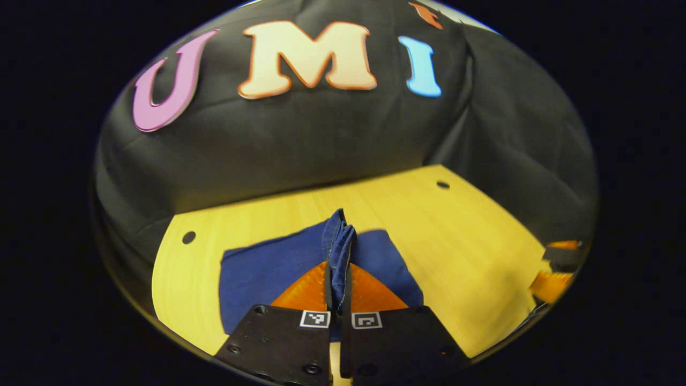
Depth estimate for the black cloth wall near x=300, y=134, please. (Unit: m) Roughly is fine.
about 0.35 m

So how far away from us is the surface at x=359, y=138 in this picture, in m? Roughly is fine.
about 0.40 m

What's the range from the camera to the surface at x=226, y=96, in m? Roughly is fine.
about 0.23 m

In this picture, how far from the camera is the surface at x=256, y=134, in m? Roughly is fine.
about 0.31 m

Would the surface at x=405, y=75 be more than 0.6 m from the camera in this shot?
no

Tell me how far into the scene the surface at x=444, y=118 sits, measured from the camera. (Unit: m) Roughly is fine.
about 0.42 m

